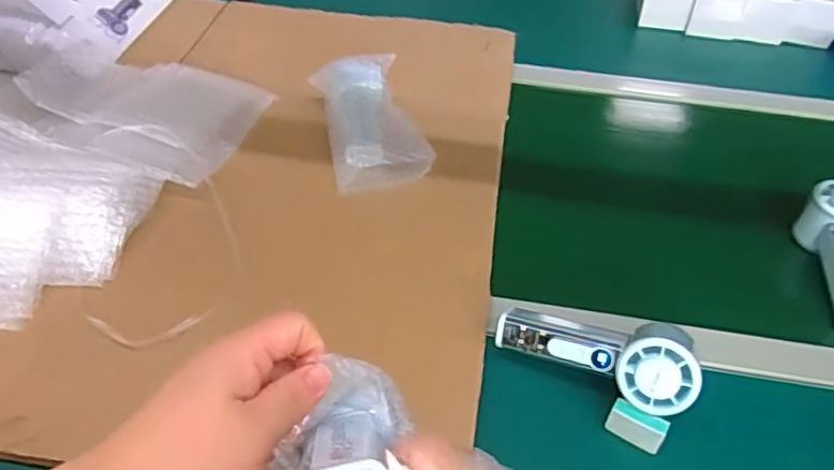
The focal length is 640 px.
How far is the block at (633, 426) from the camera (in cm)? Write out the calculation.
Endpoints: (608, 414), (664, 441)
Actual span ≈ 4.7 cm
Span in the image = √((664 − 608)² + (441 − 414)²) = 62 px
Distance = focal length × actual span ÷ span in the image = 640 × 4.7 ÷ 62 = 48.5 cm
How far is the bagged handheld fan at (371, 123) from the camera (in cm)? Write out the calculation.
Endpoints: (354, 55), (391, 187)
Actual span ≈ 15.8 cm
Span in the image = √((391 − 354)² + (187 − 55)²) = 137 px
Distance = focal length × actual span ÷ span in the image = 640 × 15.8 ÷ 137 = 73.8 cm
